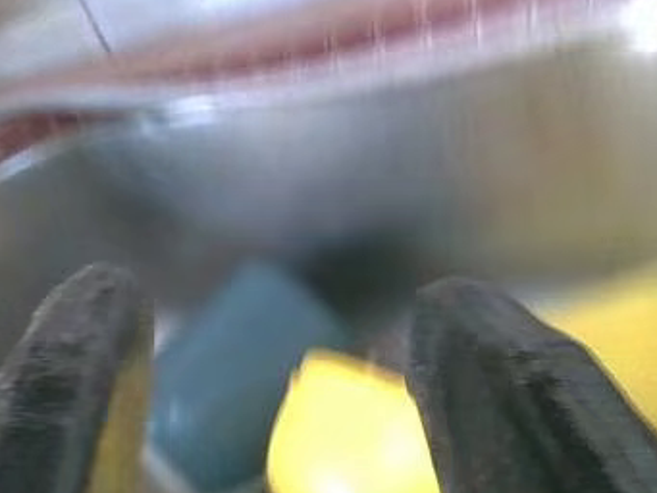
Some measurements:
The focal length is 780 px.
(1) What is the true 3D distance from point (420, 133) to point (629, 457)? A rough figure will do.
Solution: ~0.24 meters
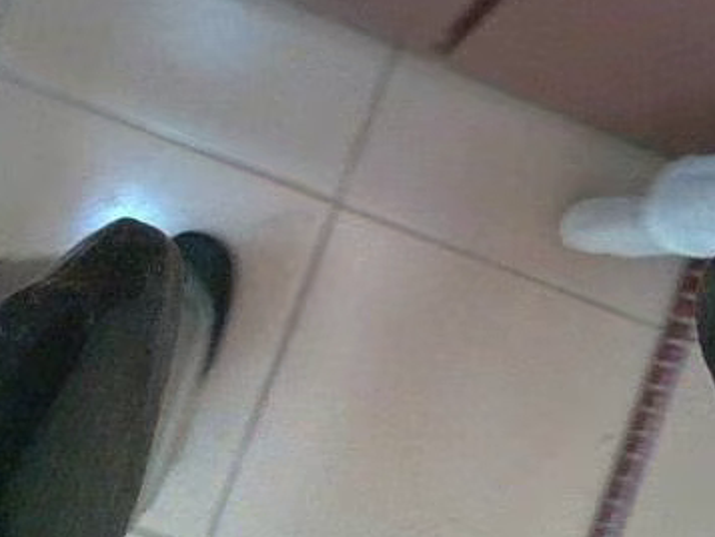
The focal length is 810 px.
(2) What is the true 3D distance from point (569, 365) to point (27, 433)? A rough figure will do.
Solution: ~0.63 meters
